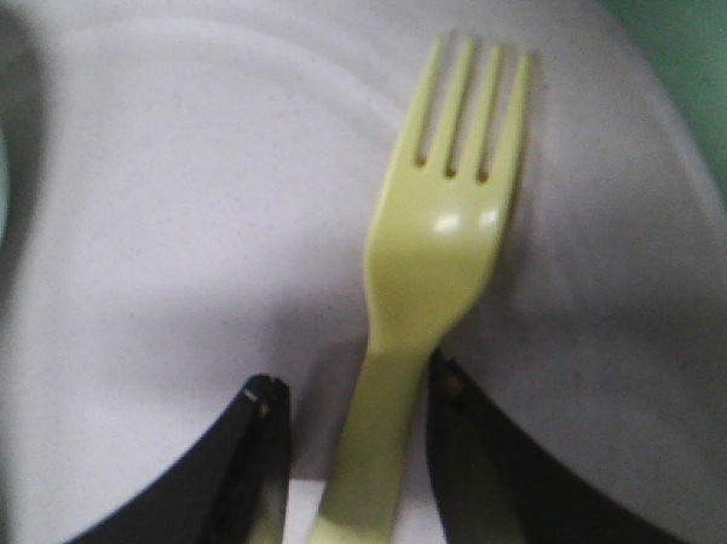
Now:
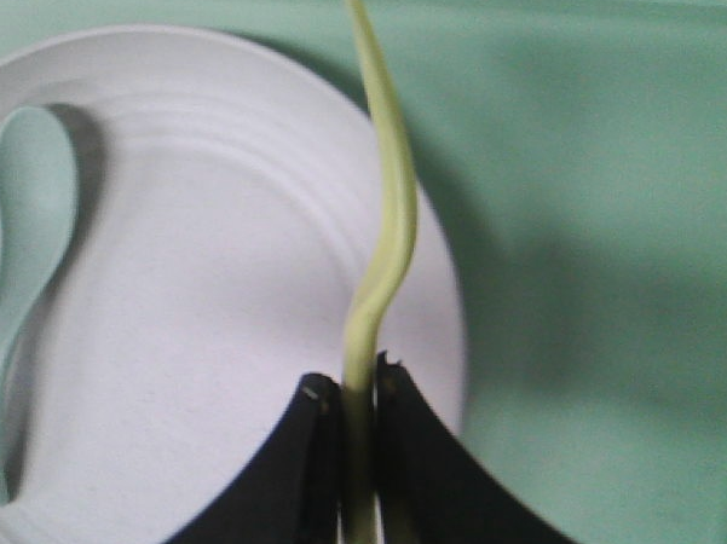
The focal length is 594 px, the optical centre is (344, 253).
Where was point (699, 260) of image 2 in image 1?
out of view
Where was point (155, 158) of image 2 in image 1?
[115, 61]
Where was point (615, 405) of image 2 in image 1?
out of view
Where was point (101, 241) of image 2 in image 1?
[53, 211]
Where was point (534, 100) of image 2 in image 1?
out of view
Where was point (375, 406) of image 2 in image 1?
on the gripper
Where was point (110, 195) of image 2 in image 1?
[55, 133]
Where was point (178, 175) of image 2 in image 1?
[157, 86]
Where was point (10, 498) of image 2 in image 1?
out of view
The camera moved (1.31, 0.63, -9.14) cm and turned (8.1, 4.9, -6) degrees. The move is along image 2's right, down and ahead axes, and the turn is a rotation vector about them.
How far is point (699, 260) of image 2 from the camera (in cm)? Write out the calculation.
Same point in image 1: out of view, so can't triangulate
Depth by eye ≈ 20.1 cm
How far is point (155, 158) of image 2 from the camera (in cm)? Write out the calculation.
Same point in image 1: (115, 61)
Lens distortion: small
Without the rotation = (115, 61) rotated by (-8.1, -4.9, 6) degrees = (82, 120)
Disparity in x = 82 - 155 = -73 px
Pixels from centre = 82 - 344 = -262 px
Depth = (focal length · move right - pixels from centre · move ahead) / disparity = (594 · 1.31 - (-262) · (-9.14)) / (-73) = (778.14 - 2394.68) / (-73) = -1616.54 / (-73) = 22.1 cm
